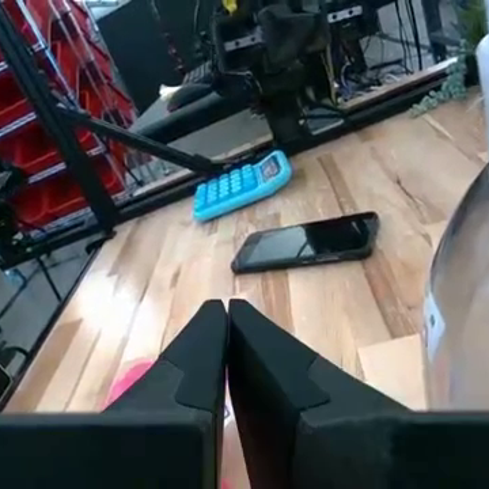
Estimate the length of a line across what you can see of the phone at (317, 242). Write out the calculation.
Physical size ~ 15.3 cm
Opposite edges: (235, 256), (376, 233)
Size in pixels = sqrt((376 - 235)**2 + (256 - 233)**2) = 143 px
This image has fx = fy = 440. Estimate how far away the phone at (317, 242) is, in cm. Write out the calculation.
Distance from the camera = focal length * physical size / size in pixels = 440 * 15.3 / 143 = 47.1 cm
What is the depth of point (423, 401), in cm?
26.9
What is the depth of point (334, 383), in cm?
6.5
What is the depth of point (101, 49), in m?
3.506
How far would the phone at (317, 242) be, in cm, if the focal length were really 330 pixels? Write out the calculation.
Distance from the camera = focal length * physical size / size in pixels = 330 * 15.3 / 143 = 35.3 cm
